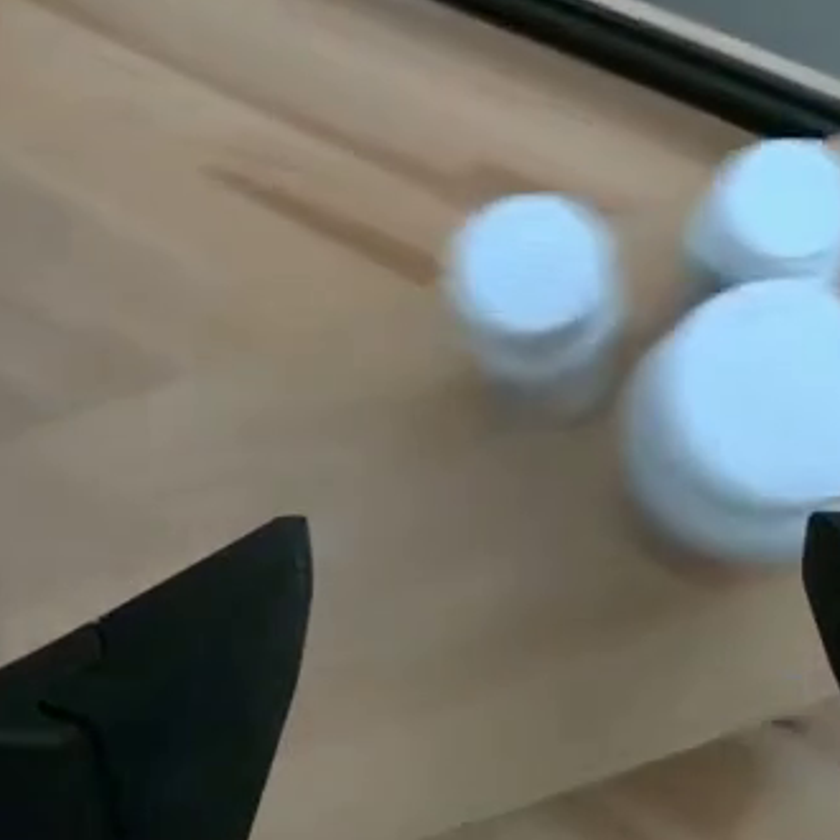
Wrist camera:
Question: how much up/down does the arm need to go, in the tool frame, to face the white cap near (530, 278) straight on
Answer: To bring the jaws onto the white cap near (530, 278) vertically in the wrist view, the gripper should travel 0.8 centimetres up.

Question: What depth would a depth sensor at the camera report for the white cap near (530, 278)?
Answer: The camera is separated from the white cap near (530, 278) by 22.7 centimetres.

